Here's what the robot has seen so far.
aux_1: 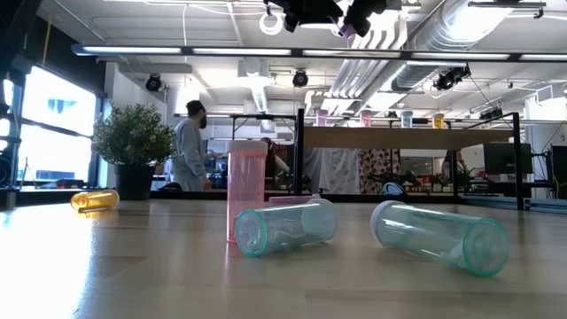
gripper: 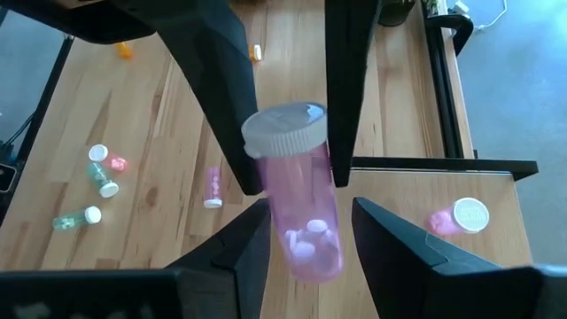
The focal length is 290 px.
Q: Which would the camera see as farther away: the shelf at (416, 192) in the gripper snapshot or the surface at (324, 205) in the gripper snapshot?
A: The shelf at (416, 192) in the gripper snapshot
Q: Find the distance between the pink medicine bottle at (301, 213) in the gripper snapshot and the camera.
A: About 3.9 inches
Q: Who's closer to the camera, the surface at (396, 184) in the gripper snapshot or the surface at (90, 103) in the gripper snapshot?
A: The surface at (396, 184) in the gripper snapshot
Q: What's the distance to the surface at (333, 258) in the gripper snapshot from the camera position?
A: About 4.4 inches
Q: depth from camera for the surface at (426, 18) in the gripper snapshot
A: About 21.2 inches
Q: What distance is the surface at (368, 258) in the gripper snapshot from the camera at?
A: About 3.6 inches
